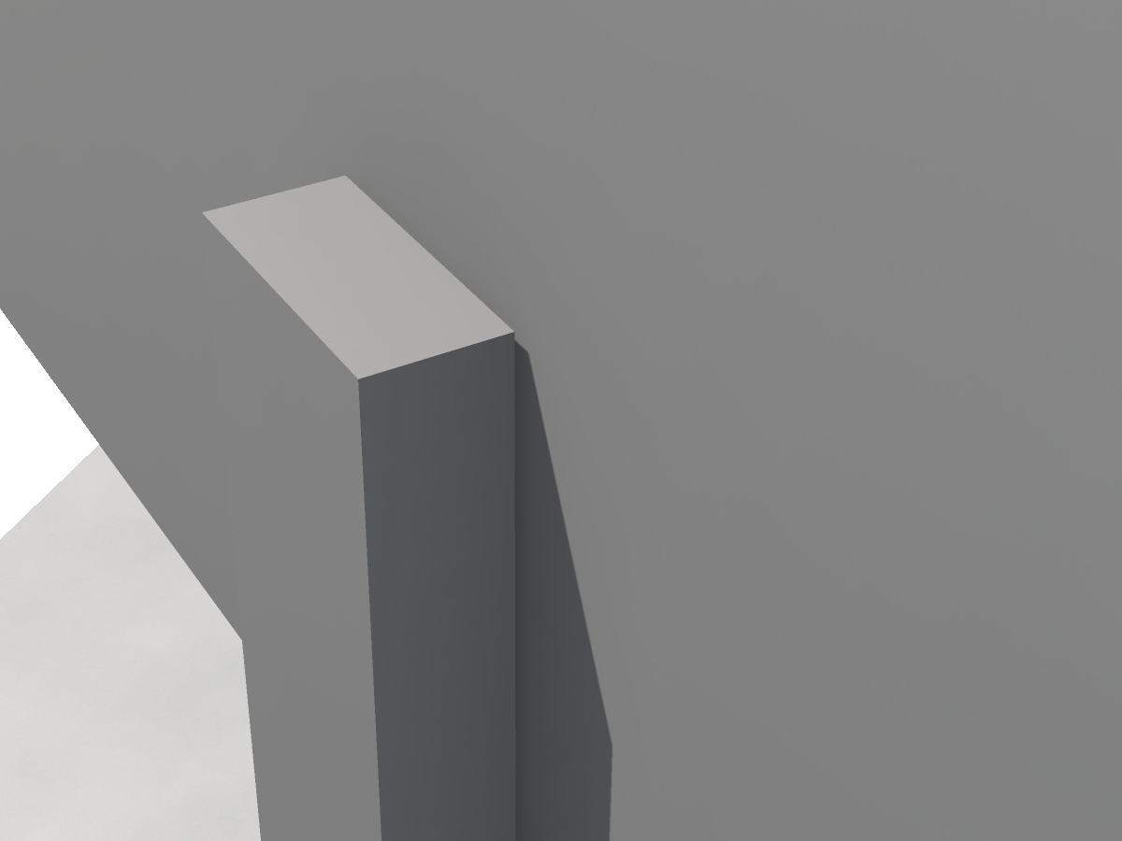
Between the point at (820, 759) and the point at (6, 352), the one that comes first in depth is the point at (820, 759).
The camera sees the point at (943, 161) at a depth of 0.218 m.
The estimated depth of the point at (755, 121) from the camera is 0.246 m.
A string stretched from the point at (1115, 477) to the point at (253, 705) would measure 0.222 m.
